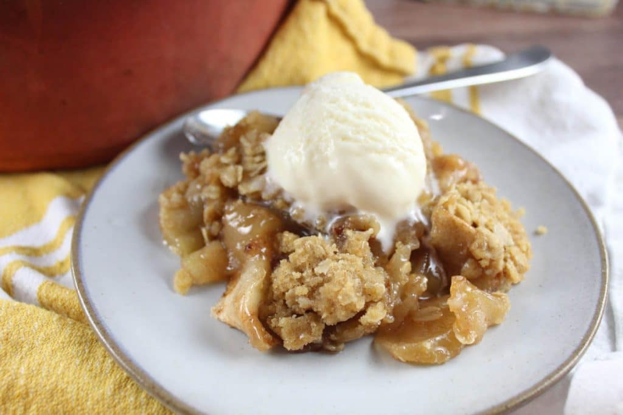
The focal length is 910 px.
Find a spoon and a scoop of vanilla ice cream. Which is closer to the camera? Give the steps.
Spoon: at (460, 78), depth: about 44.8 cm
Scoop of vanilla ice cream: at (348, 152), depth: about 33.2 cm
Compare the depths: 33.2 < 44.8
Closer to the camera: scoop of vanilla ice cream
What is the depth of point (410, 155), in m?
0.34
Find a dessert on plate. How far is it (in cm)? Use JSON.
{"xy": [345, 229], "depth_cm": 33.0}
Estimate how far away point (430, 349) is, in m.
0.31
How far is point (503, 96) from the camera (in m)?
0.47
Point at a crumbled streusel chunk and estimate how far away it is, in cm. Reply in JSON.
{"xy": [327, 283], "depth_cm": 30.6}
